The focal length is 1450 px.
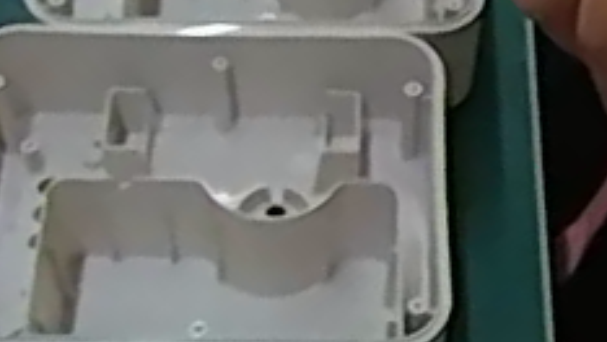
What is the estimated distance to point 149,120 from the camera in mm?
413

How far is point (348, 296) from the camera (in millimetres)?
386

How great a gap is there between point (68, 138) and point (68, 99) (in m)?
0.011

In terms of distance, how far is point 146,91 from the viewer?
0.407m

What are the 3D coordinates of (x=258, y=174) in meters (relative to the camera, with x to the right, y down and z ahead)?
(-0.013, 0.001, 0.419)

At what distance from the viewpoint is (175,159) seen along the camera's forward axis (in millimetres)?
415

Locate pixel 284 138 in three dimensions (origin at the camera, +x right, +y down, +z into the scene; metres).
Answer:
(-0.006, -0.009, 0.419)

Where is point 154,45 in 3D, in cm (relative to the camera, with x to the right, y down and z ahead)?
(-4.1, -3.4, 39.6)

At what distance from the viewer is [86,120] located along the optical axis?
417 mm

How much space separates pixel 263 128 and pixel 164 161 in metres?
0.030

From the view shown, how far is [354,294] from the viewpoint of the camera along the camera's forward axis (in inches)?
15.22

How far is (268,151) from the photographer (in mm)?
419

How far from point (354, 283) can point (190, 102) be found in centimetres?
7.1

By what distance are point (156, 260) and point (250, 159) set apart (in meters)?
0.044

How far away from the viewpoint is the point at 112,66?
403 mm

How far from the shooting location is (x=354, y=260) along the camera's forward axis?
390mm
